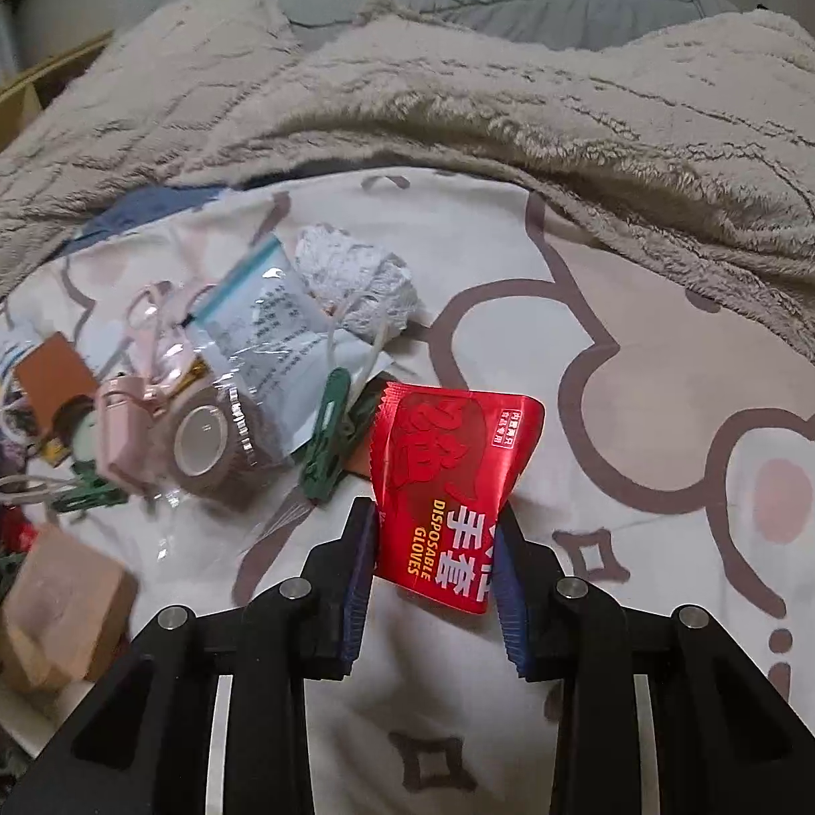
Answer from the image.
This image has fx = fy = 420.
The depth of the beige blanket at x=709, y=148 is 17.5 cm.
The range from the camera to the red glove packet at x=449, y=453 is 11.5 cm.
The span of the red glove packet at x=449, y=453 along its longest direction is 5.9 cm.
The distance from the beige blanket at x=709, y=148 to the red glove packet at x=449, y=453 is 24.7 cm.
